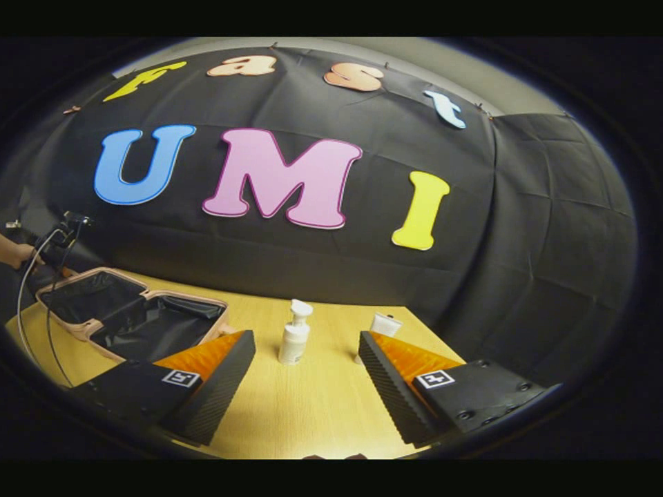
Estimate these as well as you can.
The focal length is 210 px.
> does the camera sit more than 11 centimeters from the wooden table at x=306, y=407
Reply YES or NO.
YES
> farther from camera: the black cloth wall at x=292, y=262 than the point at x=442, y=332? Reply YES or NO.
NO
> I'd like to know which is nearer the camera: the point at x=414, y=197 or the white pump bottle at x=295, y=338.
the white pump bottle at x=295, y=338
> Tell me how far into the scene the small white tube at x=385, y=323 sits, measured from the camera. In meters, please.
0.380 meters
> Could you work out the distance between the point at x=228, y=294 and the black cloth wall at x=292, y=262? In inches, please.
9.5 inches
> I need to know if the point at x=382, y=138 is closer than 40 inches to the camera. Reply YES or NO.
YES
